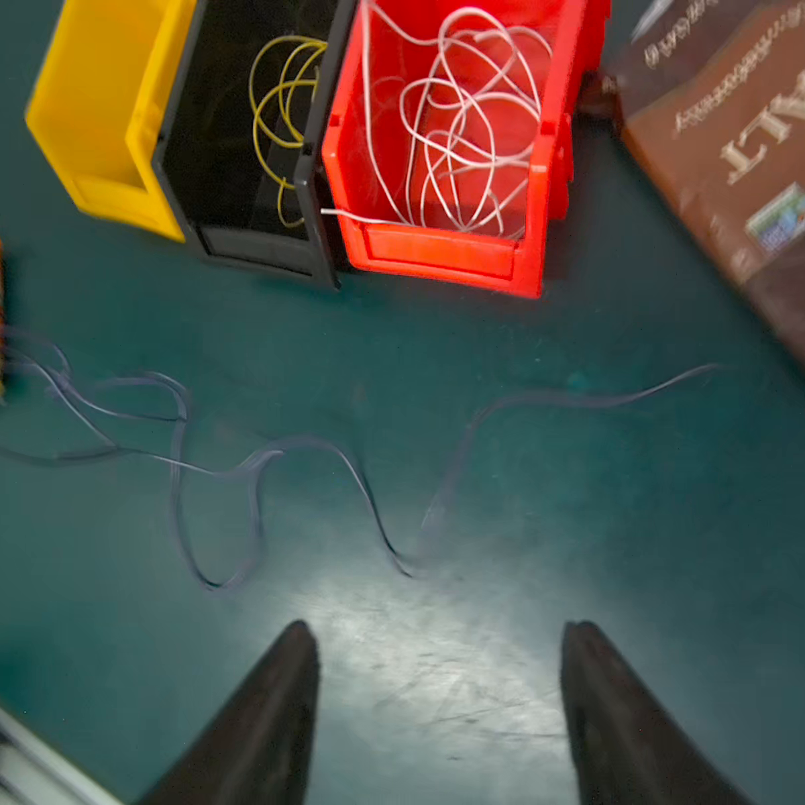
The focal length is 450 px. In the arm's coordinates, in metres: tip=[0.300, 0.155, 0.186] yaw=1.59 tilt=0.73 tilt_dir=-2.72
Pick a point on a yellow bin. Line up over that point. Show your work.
Yellow bin: pixel (101, 90)
Spot straight below the gripper: (535, 549)
Error right in the picture ≈ -0.309 m
Error up in the picture ≈ 0.309 m
Picture right, in the arm's axes = (cos(yaw), sin(yaw)) = (cos(1.59), sin(1.59)) = (-0.019, 1.000)
Picture up, in the arm's axes = (-sin(yaw), cos(yaw)) = (-1.000, -0.019)
Move = error right * picture right + error up * picture up = -0.309 * (-0.019, 1.000) + 0.309 * (-1.000, -0.019) = (-0.303, -0.315) m
Goal = tip + move = (0.300, 0.155) + (-0.303, -0.315) = (-0.003, -0.160) m
Distance to move = sqrt((-0.303)^2 + (-0.315)^2) = 0.437 m
Already lined up (within 0.02 m)? 0.437 >= 0.02, so no
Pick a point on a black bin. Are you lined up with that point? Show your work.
Black bin: pixel (223, 196)
Spot straight below the gripper: (535, 549)
Error right in the picture ≈ -0.207 m
Error up in the picture ≈ 0.221 m
Picture right, in the arm's axes = (cos(yaw), sin(yaw)) = (cos(1.59), sin(1.59)) = (-0.019, 1.000)
Picture up, in the arm's axes = (-sin(yaw), cos(yaw)) = (-1.000, -0.019)
Move = error right * picture right + error up * picture up = -0.207 * (-0.019, 1.000) + 0.221 * (-1.000, -0.019) = (-0.217, -0.211) m
Goal = tip + move = (0.300, 0.155) + (-0.217, -0.211) = (0.083, -0.056) m
Distance to move = sqrt((-0.217)^2 + (-0.211)^2) = 0.303 m
Lined up (within 0.02 m)? 0.303 >= 0.02, so no
